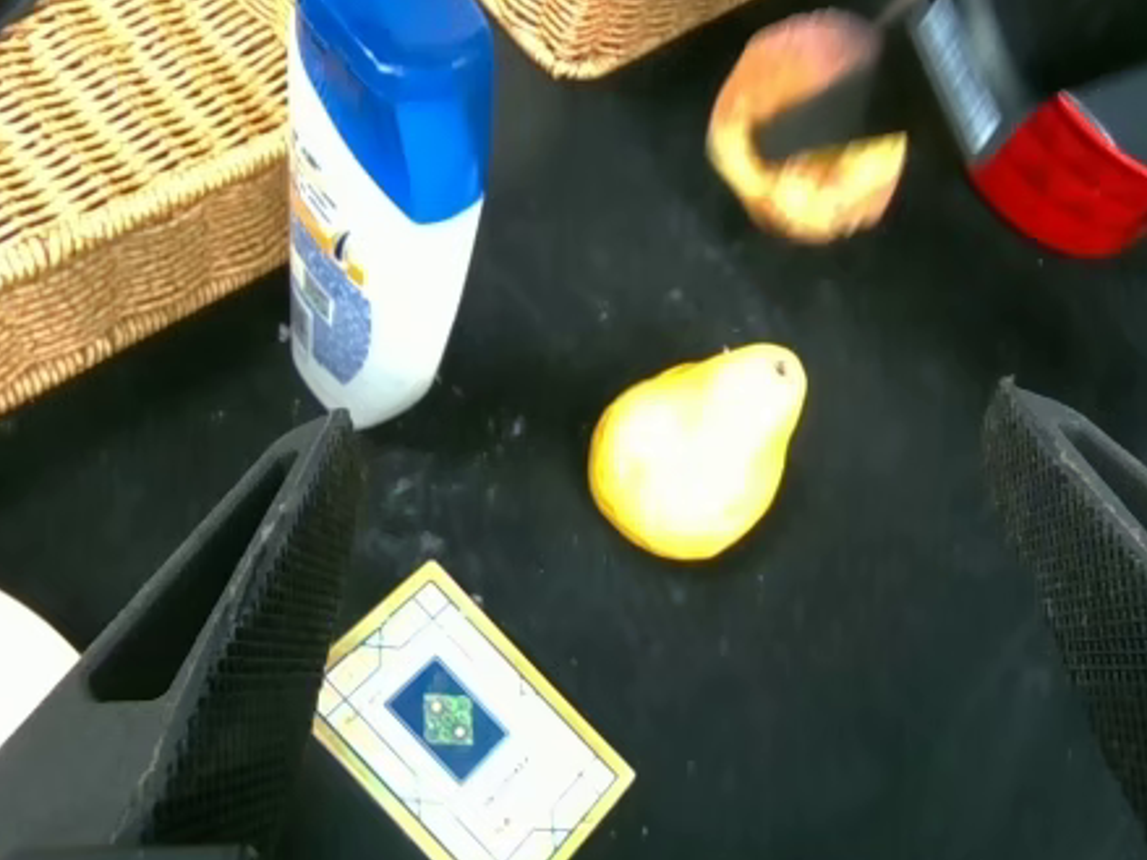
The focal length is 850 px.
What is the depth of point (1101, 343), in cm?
44.6
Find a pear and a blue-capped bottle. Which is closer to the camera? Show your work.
Pear: pixel (691, 440), depth ≈ 28.1 cm
Blue-capped bottle: pixel (390, 43), depth ≈ 15.9 cm
Comparison: 15.9 < 28.1
Answer: blue-capped bottle
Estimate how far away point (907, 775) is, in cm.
31.9
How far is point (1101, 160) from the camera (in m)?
0.406
